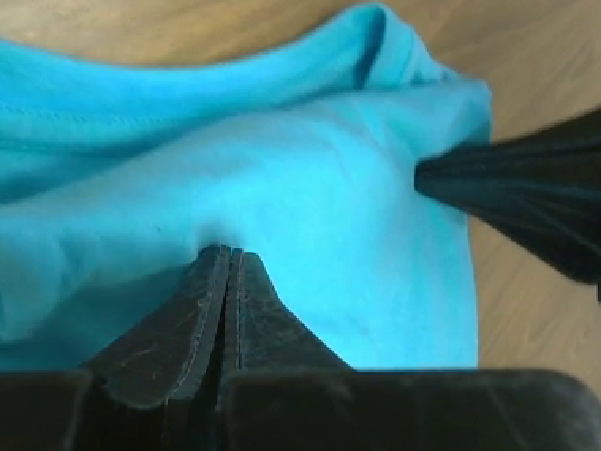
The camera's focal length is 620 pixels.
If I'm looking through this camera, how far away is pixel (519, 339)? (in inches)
Roughly 15.5 inches from the viewpoint.
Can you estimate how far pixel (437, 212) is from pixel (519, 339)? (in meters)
Straight line: 0.167 meters.
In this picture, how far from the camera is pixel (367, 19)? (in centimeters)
Depth: 21.5 centimeters.
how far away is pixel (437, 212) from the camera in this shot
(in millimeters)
Close to 266 millimeters.
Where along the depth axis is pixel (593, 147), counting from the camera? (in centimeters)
Estimated at 21.6 centimeters.
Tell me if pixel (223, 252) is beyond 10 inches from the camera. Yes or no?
No
